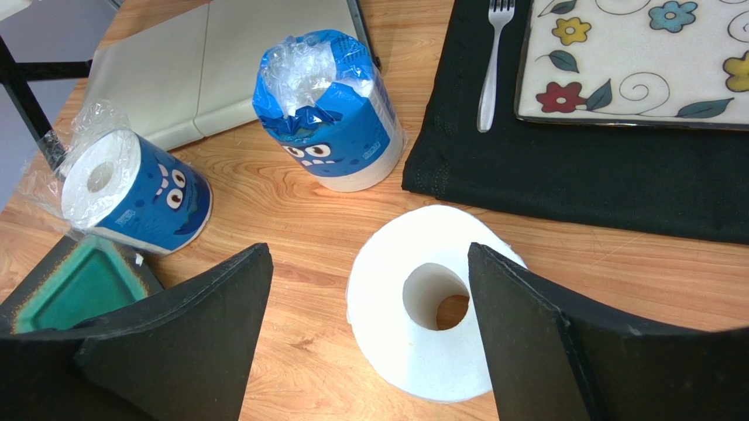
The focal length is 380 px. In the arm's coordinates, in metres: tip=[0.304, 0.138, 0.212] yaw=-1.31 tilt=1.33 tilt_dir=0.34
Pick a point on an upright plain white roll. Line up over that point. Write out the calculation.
Upright plain white roll: pixel (387, 307)
Spot straight below the gripper: (427, 306)
Offset right in the image ≈ -0.016 m
Offset up in the image ≈ -0.006 m
Image right, in the arm's axes = (cos(yaw), sin(yaw)) = (cos(-1.31), sin(-1.31)) = (0.258, -0.966)
Image up, in the arm's axes = (-sin(yaw), cos(yaw)) = (0.966, 0.258)
Move = offset right × image right + offset up × image up = -0.016 × (0.258, -0.966) + (-0.006) × (0.966, 0.258) = (-0.010, 0.014) m
New position = tip + move = (0.304, 0.138) + (-0.010, 0.014) = (0.294, 0.152) m
Length of the move = √((-0.010)² + 0.014²) = 0.017 m
Lined up to begin with (within 0.02 m)? 0.017 < 0.02, so yes
